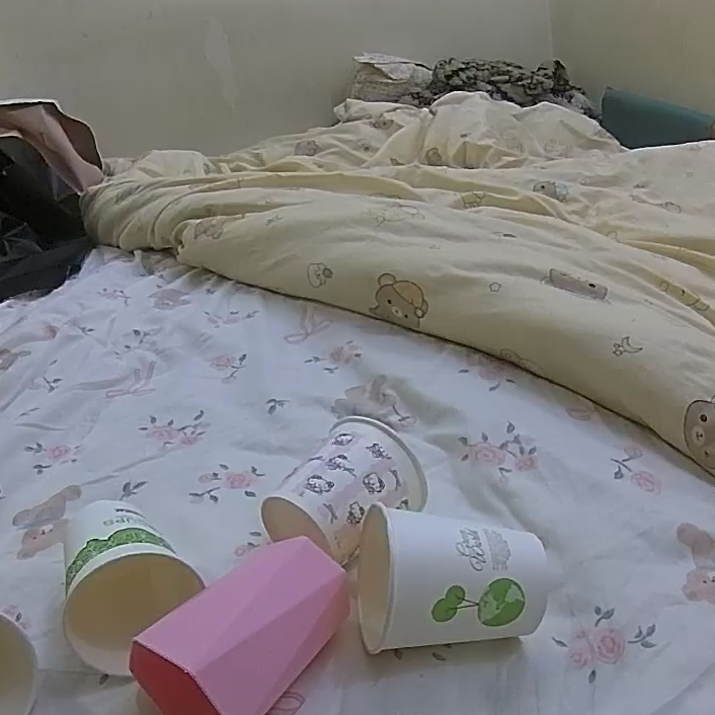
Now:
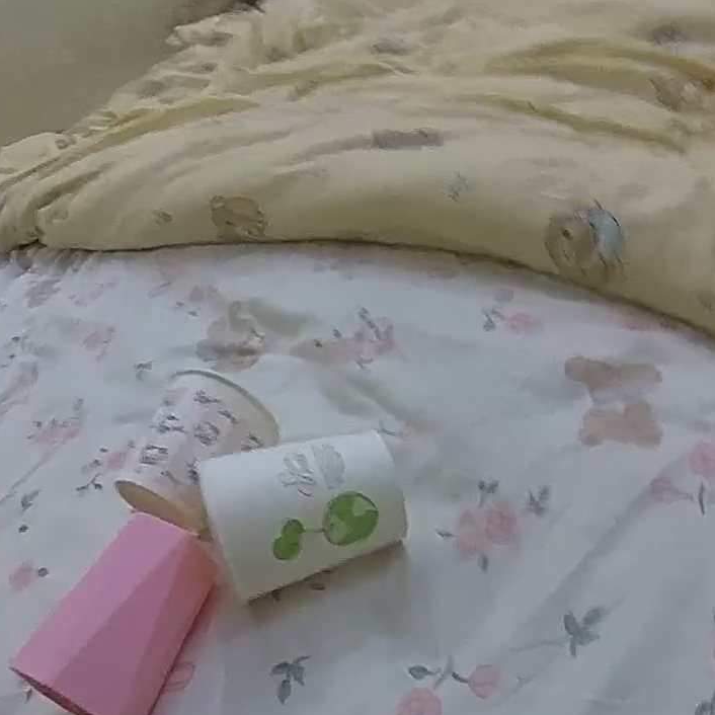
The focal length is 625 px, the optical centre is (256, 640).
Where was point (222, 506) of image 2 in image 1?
[403, 554]
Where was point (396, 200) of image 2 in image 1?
[561, 337]
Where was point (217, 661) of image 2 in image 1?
[329, 700]
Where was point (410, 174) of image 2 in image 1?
[579, 319]
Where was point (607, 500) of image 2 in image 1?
[699, 650]
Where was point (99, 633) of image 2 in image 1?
[245, 635]
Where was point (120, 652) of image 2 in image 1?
[258, 660]
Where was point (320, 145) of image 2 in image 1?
[498, 262]
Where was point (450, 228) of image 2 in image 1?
[601, 379]
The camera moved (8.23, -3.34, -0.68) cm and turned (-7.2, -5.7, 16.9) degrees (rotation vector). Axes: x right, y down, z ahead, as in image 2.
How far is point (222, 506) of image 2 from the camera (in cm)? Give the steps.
Match in image 1: (403, 554)
Lens distortion: small
Without the rotation = (403, 554) rotated by (7.2, 5.7, -16.9) degrees = (430, 418)
Parallax in x = 430 - 222 = 208 px
Pixels from centre = 430 - 256 = 174 px
Depth = (focal length * move right - pixels from centre * move ahead) / parallax = (625 * 8.23 - 174 * (-0.68)) / 208 = (5143.75 - (-118.32)) / 208 = 5262.07 / 208 = 25.3 cm
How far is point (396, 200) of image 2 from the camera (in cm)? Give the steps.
Match in image 1: (561, 337)
Lens distortion: too large to triangulate
Depth by eye: about 32.5 cm
